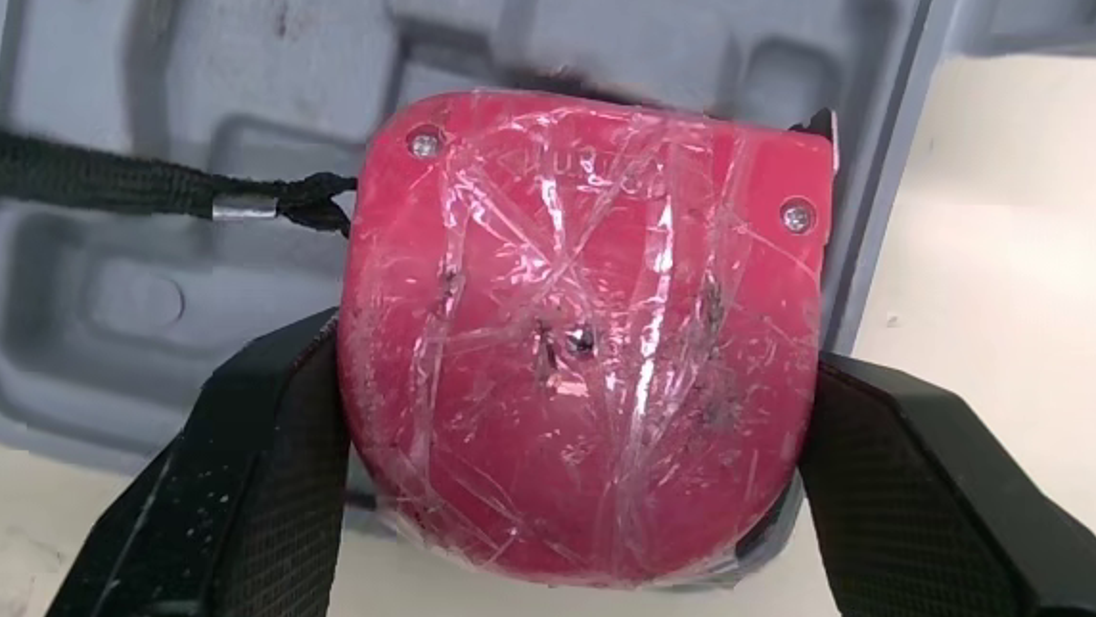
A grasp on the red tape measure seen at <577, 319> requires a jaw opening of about 56 millimeters.
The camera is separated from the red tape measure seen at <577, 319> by 83 millimeters.
